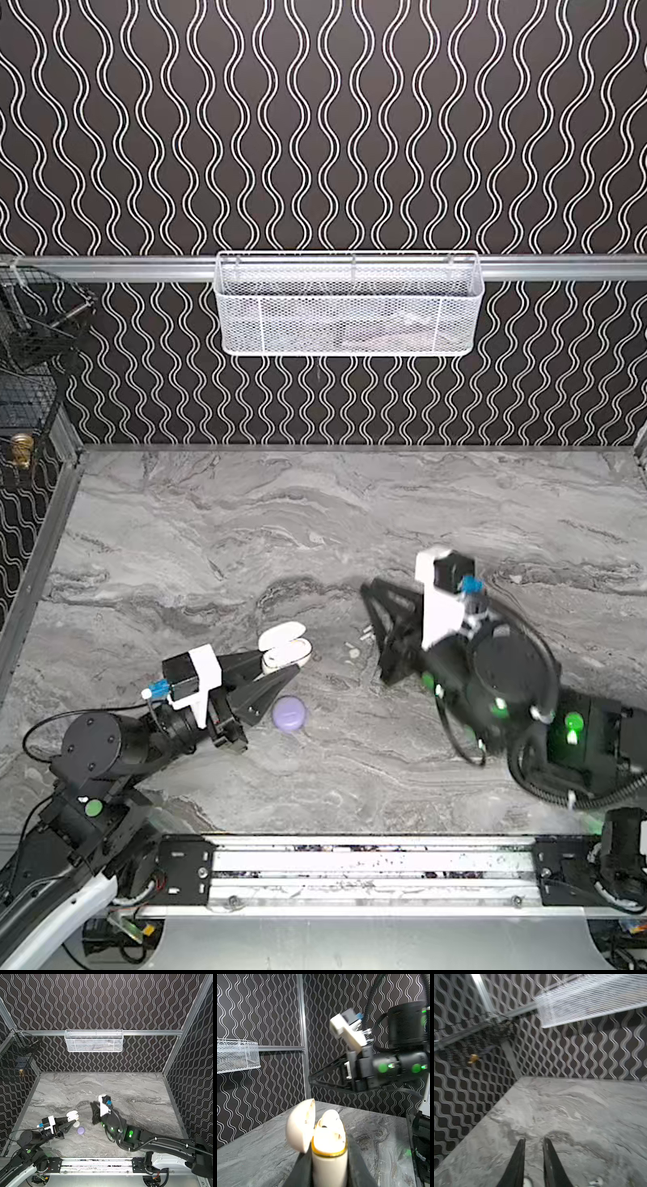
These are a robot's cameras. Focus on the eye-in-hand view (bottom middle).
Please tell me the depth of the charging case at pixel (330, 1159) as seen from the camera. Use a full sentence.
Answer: The estimated depth of the charging case at pixel (330, 1159) from the camera is 6.6 centimetres.
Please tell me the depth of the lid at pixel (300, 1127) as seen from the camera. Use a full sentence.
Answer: The estimated depth of the lid at pixel (300, 1127) from the camera is 7.1 centimetres.
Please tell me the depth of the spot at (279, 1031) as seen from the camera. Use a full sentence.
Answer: The estimated depth of the spot at (279, 1031) from the camera is 79.9 centimetres.
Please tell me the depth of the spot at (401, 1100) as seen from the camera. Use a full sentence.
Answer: The estimated depth of the spot at (401, 1100) from the camera is 67.8 centimetres.
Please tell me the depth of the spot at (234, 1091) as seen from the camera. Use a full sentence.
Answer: The estimated depth of the spot at (234, 1091) from the camera is 62.0 centimetres.
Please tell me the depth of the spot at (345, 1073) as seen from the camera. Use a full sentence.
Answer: The estimated depth of the spot at (345, 1073) from the camera is 19.7 centimetres.
